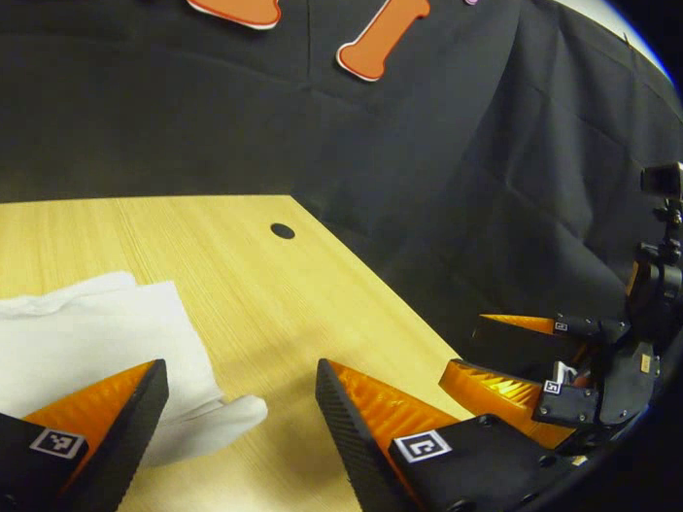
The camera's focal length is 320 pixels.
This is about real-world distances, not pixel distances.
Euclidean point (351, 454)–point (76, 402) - 10.1 cm
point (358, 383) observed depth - 12.4 cm
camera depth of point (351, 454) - 9.1 cm
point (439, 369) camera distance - 38.0 cm
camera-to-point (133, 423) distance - 7.6 cm
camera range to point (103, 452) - 5.2 cm
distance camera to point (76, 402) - 6.9 cm
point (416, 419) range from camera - 9.5 cm
